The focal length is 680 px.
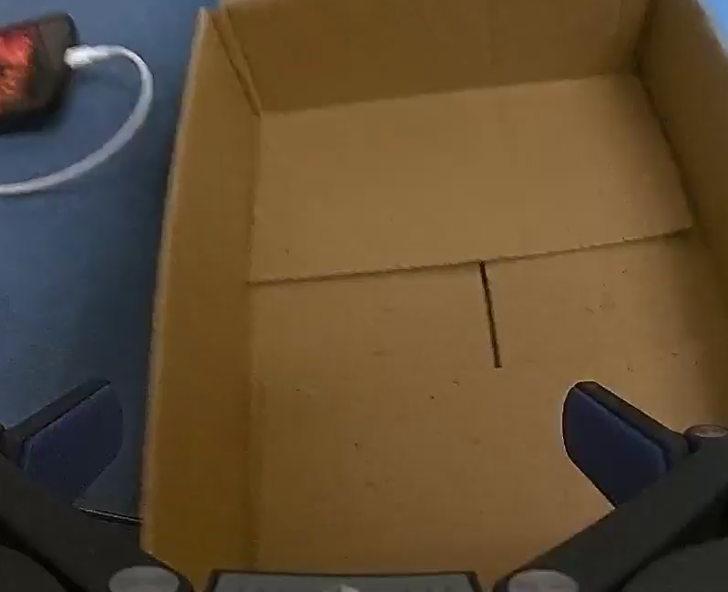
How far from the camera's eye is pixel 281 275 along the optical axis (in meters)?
0.40

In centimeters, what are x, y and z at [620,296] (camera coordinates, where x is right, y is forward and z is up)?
(14.3, 35.9, -0.3)

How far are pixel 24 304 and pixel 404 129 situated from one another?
0.26 metres

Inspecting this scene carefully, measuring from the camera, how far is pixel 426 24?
39.6cm

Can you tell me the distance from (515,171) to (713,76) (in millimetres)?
138

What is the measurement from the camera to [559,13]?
15.14 inches

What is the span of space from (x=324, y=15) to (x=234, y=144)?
0.317ft

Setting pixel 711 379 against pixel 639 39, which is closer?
pixel 711 379

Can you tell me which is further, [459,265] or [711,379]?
[459,265]

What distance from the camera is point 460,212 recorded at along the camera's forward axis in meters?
0.40

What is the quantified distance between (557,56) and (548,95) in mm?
28

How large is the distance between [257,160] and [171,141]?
0.08 metres

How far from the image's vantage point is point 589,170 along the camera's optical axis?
39.9cm

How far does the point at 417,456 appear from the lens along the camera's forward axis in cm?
33.9

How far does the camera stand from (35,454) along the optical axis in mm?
100

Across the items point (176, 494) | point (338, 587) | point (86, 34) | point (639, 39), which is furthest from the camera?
point (639, 39)

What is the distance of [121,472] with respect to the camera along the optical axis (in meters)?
0.32

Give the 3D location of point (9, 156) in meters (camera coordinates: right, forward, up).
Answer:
(-0.182, 0.308, 0.068)

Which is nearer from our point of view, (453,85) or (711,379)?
(711,379)

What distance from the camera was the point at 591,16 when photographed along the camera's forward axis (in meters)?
0.39

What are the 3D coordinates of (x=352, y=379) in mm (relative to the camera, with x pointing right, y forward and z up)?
(-6, 364, -45)

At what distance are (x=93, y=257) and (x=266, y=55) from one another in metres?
0.18

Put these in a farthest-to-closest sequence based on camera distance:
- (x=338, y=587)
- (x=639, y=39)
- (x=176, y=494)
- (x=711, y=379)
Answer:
(x=639, y=39)
(x=711, y=379)
(x=176, y=494)
(x=338, y=587)
